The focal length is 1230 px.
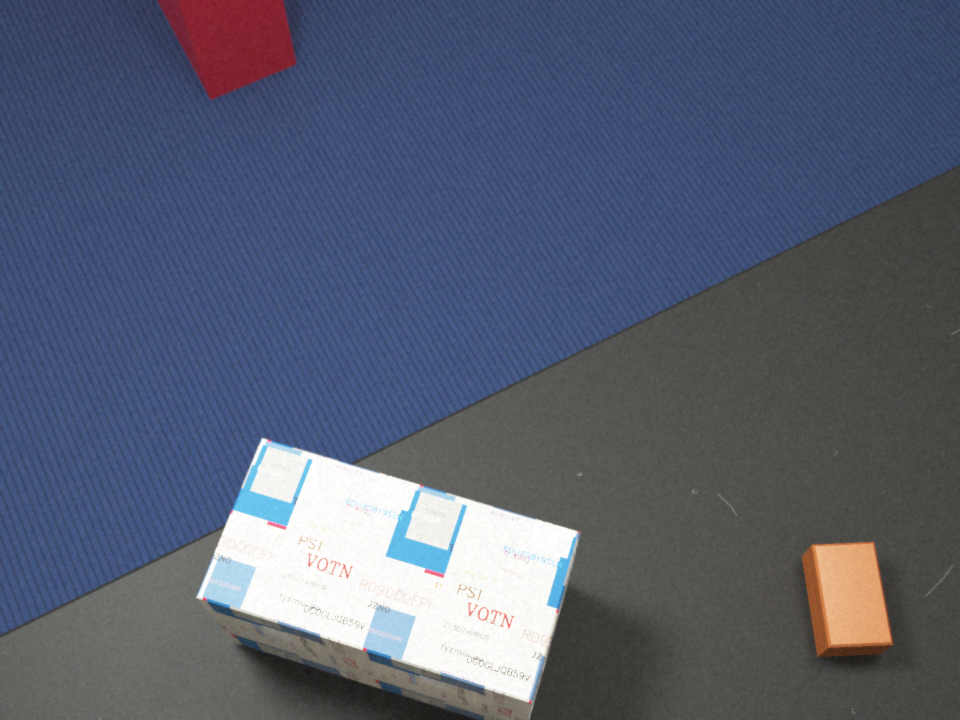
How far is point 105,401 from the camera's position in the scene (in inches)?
55.57

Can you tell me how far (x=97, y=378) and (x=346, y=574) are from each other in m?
1.051

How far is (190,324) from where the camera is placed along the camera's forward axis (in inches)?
57.20

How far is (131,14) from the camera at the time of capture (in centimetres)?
164.9

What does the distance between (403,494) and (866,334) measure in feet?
0.805

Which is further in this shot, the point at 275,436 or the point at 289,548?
the point at 275,436

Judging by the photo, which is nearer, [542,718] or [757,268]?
[542,718]

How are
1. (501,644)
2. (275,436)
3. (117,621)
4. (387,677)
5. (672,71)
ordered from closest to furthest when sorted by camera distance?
(501,644) < (387,677) < (117,621) < (275,436) < (672,71)

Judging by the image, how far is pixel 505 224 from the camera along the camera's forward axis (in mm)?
1510

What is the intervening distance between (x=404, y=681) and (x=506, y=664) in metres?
0.055

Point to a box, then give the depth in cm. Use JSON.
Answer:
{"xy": [390, 583], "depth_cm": 44.9}

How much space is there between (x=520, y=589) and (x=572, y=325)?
39.98 inches

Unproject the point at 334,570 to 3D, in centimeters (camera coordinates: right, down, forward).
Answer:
(-5.3, 7.7, 45.1)

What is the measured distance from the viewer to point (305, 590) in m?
0.448

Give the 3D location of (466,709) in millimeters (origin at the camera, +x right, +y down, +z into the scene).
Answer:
(-5, 138, 487)

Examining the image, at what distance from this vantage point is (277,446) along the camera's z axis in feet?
1.548

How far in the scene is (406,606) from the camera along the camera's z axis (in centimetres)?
44.5

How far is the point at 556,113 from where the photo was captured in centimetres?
158.0
